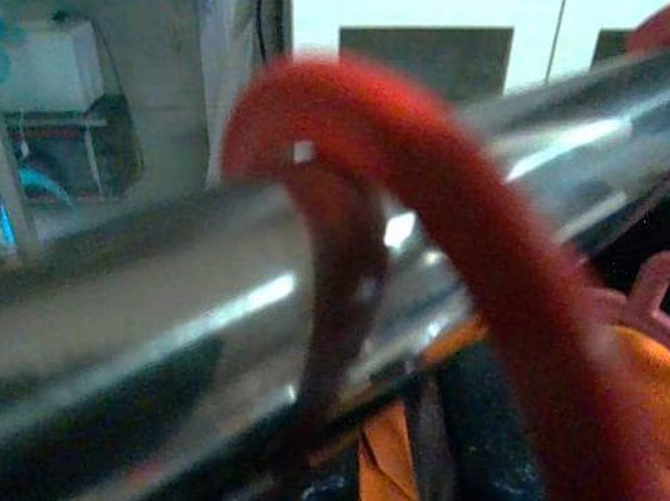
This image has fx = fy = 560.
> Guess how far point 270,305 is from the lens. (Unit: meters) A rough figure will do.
0.06 metres
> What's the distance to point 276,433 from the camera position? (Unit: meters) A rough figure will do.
0.06 metres
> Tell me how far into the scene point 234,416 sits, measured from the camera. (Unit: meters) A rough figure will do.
0.06 metres
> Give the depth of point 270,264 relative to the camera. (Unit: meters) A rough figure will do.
0.06 metres
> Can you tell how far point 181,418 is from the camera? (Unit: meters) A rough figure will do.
0.06 metres
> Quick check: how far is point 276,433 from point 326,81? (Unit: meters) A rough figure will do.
0.04 metres
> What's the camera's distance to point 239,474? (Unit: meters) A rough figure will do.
0.06 metres
